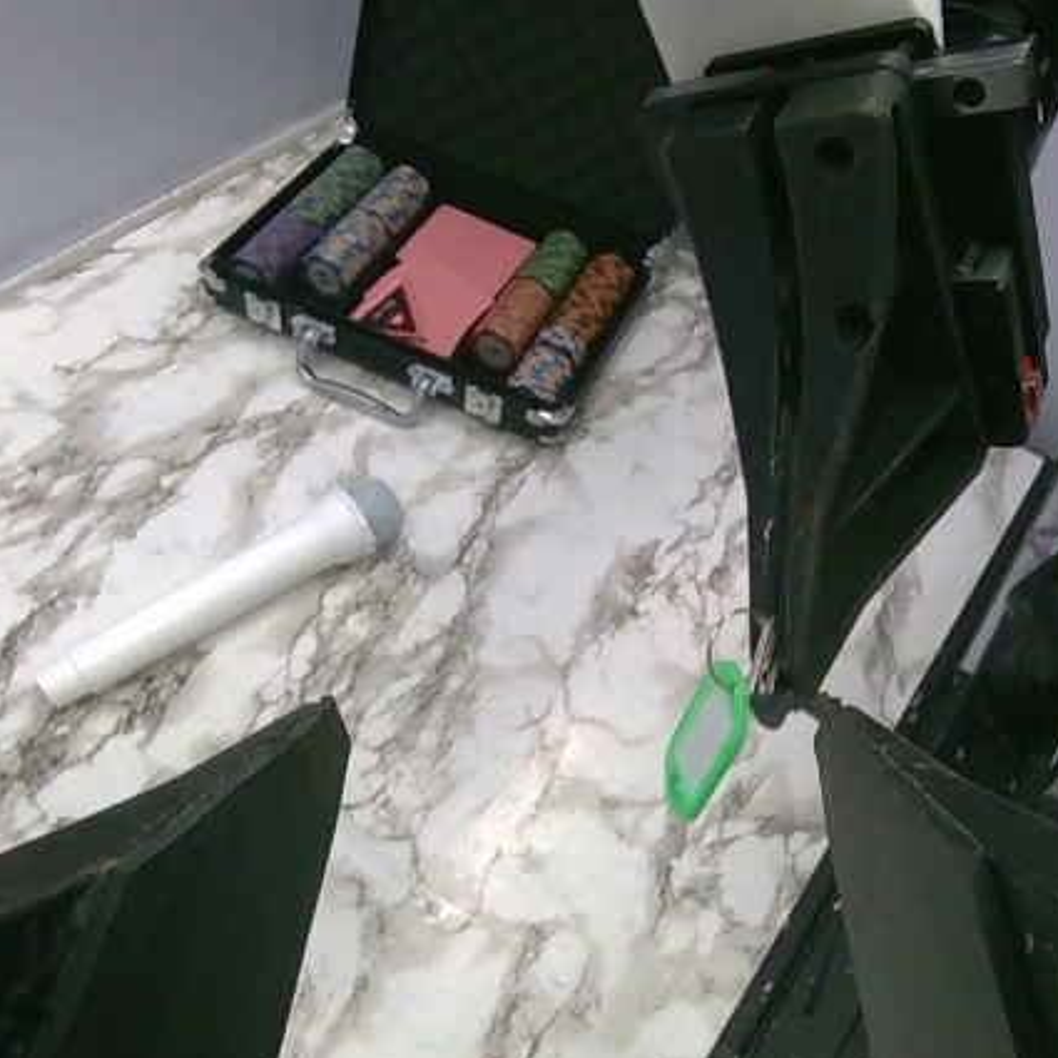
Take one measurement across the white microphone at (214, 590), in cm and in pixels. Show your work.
Actual size ≈ 23.0 cm
Edge pixels: (38, 679), (396, 500)
Size in the image = √((396 − 38)² + (679 − 500)²) = 400 px
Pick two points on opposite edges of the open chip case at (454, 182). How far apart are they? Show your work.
Actual size ≈ 30.1 cm
Edge pixels: (343, 121), (644, 288)
Size in the image = √((644 − 343)² + (288 − 121)²) = 344 px
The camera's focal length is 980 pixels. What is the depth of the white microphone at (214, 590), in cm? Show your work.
Depth = focal length × actual size ÷ size in the image = 980 × 23.0 ÷ 400 = 56.4 cm
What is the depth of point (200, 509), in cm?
64.9
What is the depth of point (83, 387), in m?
0.69
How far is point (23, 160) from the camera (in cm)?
68.7
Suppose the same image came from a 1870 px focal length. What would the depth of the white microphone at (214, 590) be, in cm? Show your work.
Depth = focal length × actual size ÷ size in the image = 1870 × 23.0 ÷ 400 = 107.5 cm
